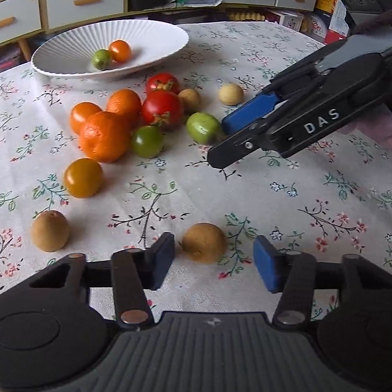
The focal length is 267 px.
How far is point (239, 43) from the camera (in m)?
0.442
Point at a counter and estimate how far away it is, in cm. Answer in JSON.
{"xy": [293, 184], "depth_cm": 21.4}
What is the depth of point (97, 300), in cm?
13.4
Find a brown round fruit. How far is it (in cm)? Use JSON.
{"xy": [204, 242], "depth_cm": 14.8}
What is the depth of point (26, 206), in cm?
16.7
